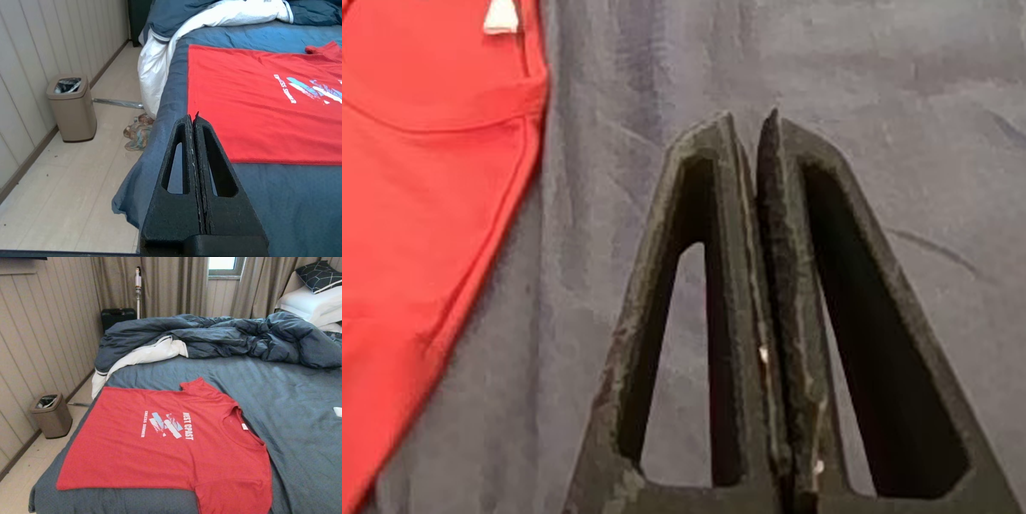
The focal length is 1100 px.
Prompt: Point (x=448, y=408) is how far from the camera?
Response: Maybe 34.6 cm.

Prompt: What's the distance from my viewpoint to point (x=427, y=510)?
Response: Close to 32.2 cm.

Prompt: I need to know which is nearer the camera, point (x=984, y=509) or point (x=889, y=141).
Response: The closer one is point (x=984, y=509).

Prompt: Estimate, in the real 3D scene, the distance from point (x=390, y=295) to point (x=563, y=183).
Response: I get 7.8 cm.

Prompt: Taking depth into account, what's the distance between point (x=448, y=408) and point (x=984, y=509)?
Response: It's about 28.0 cm.

